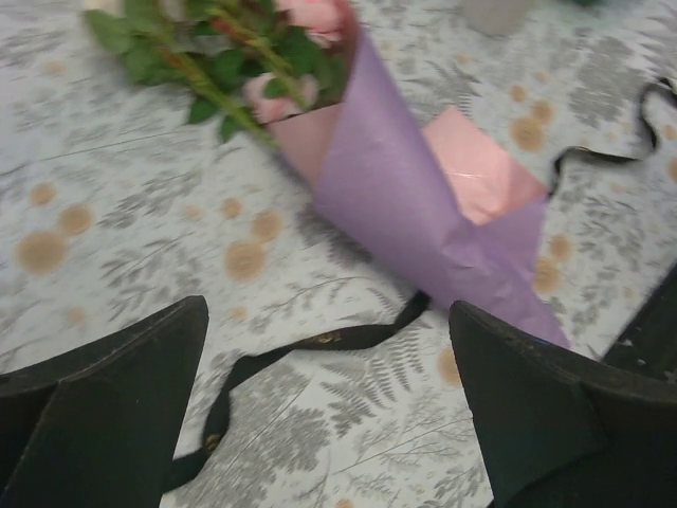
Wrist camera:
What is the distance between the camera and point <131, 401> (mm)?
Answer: About 95 mm.
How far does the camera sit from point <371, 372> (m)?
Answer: About 0.403 m.
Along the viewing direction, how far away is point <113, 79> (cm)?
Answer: About 41.9 cm.
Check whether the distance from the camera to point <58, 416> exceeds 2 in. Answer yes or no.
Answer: Yes.
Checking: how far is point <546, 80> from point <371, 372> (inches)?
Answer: About 16.7 in.
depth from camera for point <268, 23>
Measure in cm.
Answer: About 38.9 cm.
